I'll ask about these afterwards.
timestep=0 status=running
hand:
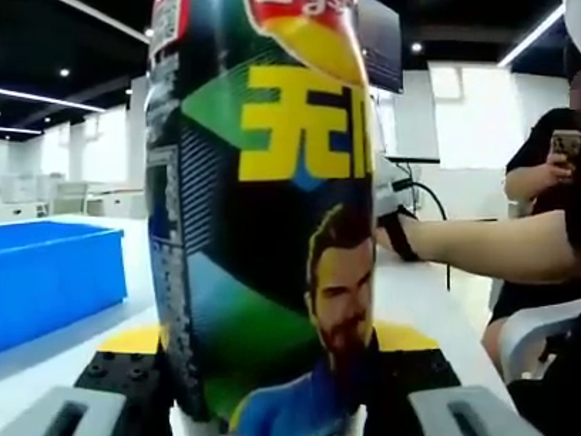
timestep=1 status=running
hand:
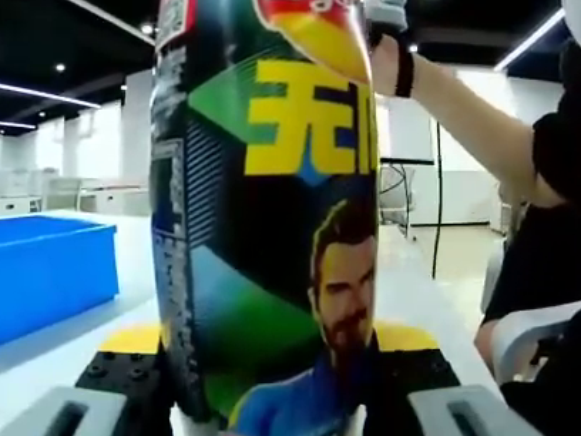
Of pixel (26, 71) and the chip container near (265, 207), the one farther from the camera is pixel (26, 71).
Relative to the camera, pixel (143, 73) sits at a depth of 3.99 m.
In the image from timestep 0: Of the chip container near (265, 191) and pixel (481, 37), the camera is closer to the chip container near (265, 191).
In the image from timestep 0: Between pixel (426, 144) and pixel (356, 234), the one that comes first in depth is pixel (356, 234).
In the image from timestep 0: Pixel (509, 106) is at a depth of 3.82 m.
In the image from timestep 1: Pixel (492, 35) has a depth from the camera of 2.94 m.
